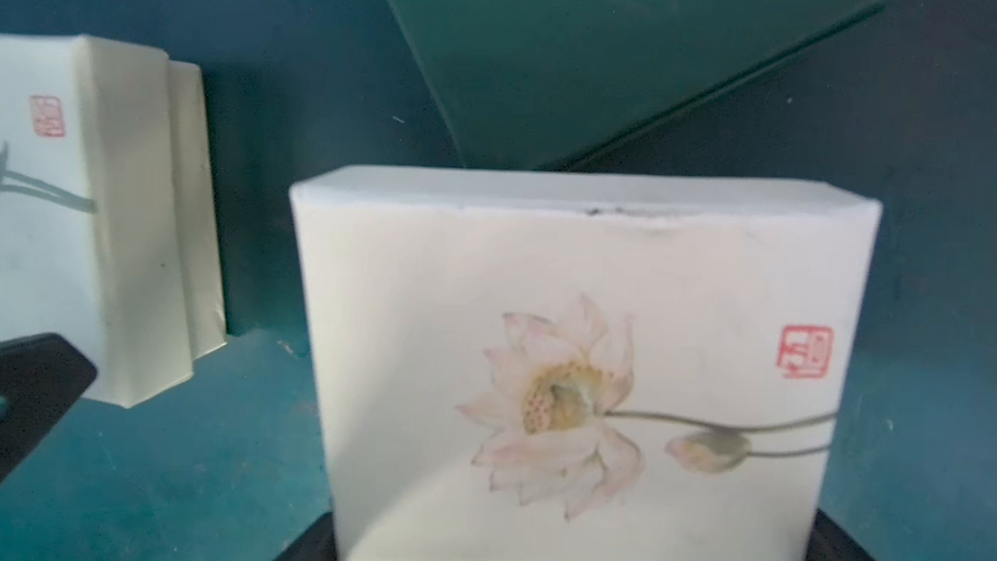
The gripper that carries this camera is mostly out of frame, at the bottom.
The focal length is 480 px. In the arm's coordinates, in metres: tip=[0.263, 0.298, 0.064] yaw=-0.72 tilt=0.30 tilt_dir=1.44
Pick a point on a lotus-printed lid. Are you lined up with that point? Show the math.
Lotus-printed lid: pixel (579, 400)
Going straight down, the gripper lands at: (559, 556)
Offset right in the image ≈ 0.004 m
Offset up in the image ≈ 0.036 m
Image right, in the arm's axes = (cos(yaw), sin(yaw)) = (cos(-0.72), sin(-0.72)) = (0.752, -0.659)
Image up, in the arm's axes = (-sin(yaw), cos(yaw)) = (0.659, 0.752)
Move = offset right × image right + offset up × image up = 0.004 × (0.752, -0.659) + 0.036 × (0.659, 0.752) = (0.027, 0.024) m
New position = tip + move = (0.263, 0.298) + (0.027, 0.024) = (0.290, 0.322) m
Distance to move = √(0.027² + 0.024²) = 0.036 m
Lined up (within 0.02 m)? 0.036 ≥ 0.02, so no
